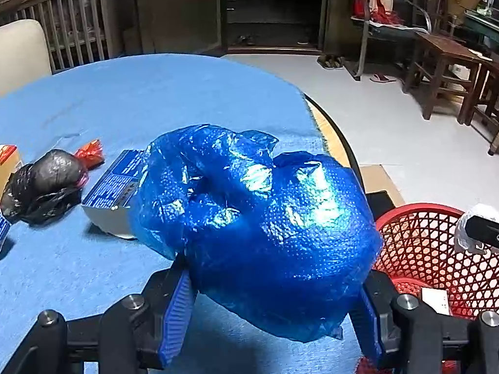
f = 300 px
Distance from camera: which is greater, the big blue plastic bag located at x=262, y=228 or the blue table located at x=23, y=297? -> the blue table
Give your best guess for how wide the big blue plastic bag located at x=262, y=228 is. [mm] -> 57 mm
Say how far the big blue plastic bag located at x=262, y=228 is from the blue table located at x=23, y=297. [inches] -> 10.4 in
